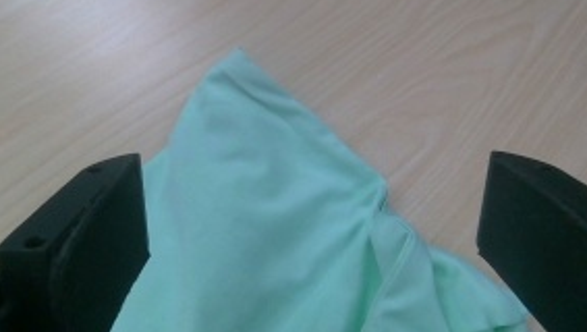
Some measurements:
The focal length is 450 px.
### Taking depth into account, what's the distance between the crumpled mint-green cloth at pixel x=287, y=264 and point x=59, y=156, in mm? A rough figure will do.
143 millimeters.

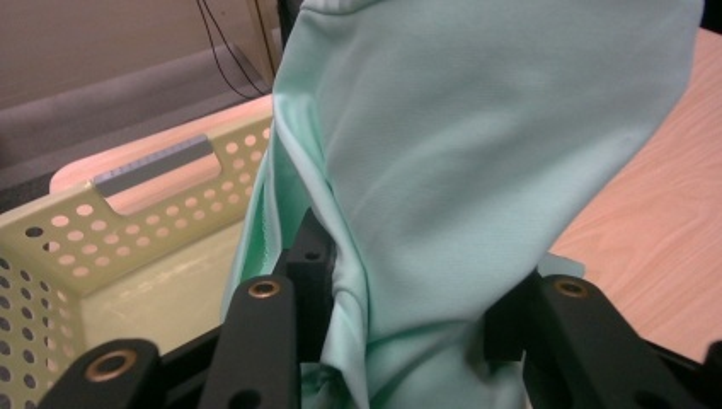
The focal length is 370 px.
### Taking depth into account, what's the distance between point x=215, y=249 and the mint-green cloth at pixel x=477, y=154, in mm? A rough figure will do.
276 millimeters.

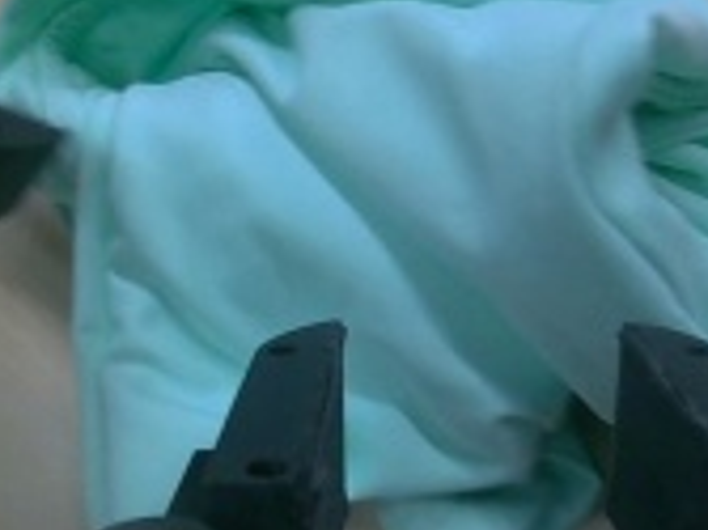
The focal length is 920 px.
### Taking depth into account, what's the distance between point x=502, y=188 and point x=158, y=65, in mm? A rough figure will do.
99 millimeters.

